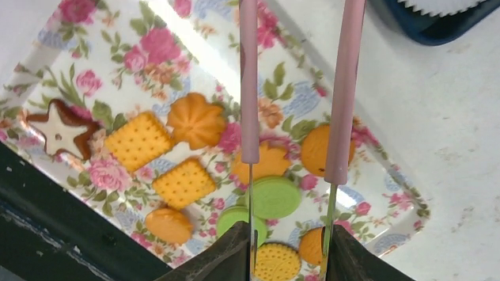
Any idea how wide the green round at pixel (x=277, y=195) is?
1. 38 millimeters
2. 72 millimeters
1
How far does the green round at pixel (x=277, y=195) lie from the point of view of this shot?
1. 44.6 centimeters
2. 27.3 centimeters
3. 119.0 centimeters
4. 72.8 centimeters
2
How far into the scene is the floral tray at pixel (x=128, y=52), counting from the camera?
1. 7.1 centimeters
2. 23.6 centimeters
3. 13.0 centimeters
2
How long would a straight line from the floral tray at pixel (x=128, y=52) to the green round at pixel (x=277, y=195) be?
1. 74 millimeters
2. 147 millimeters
2
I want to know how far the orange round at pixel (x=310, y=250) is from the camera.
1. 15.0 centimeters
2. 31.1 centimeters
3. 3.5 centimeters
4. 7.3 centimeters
2
